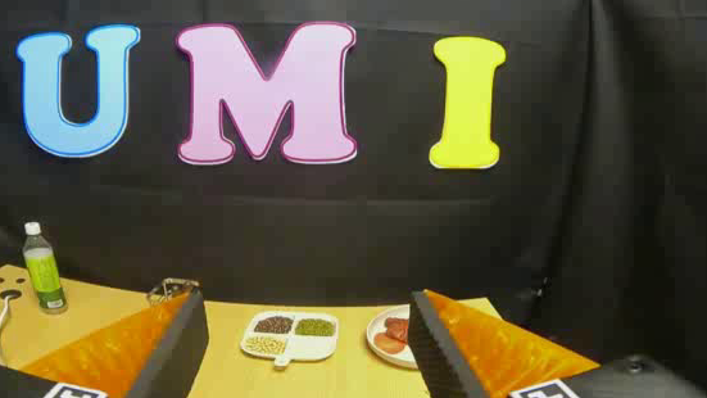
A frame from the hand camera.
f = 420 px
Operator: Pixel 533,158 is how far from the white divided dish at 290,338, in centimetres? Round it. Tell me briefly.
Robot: Somewhere around 67cm.
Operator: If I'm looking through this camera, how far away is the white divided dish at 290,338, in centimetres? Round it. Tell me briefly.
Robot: I'd estimate 68cm.
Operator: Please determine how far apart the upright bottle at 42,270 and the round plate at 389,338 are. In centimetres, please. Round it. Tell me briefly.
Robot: Around 65cm.
